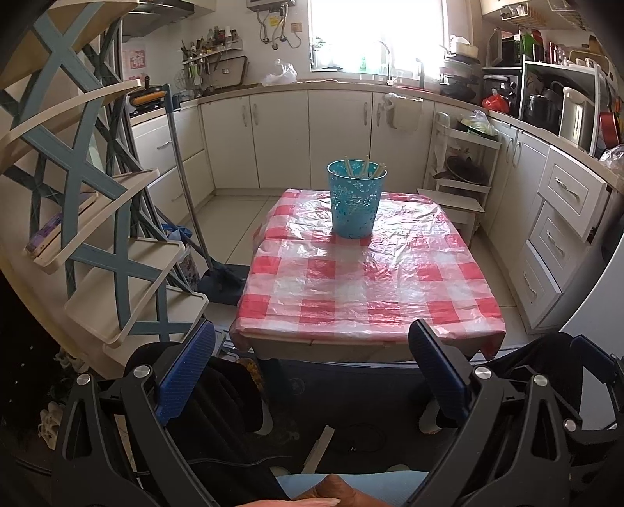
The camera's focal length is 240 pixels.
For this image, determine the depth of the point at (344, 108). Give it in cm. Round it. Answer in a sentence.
The point at (344, 108) lies at roughly 120 cm from the camera.
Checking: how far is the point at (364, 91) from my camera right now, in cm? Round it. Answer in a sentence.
The estimated depth of the point at (364, 91) from the camera is 111 cm.
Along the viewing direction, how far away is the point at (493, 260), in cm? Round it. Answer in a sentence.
The camera sees the point at (493, 260) at a depth of 107 cm.
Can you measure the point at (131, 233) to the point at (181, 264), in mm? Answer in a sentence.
In the real scene, the point at (131, 233) and the point at (181, 264) are separated by 374 mm, point to point.
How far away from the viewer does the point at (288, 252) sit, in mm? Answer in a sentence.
The point at (288, 252) lies at roughly 522 mm from the camera.
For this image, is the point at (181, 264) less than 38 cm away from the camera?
No.
